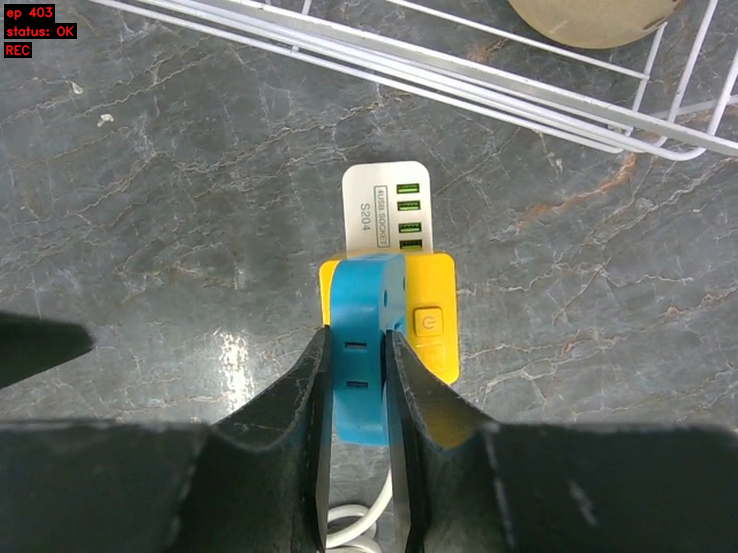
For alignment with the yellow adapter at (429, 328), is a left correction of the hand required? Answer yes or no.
no
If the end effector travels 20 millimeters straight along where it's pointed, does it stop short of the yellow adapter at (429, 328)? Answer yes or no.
yes
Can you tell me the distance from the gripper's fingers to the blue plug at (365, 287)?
around 18 millimeters
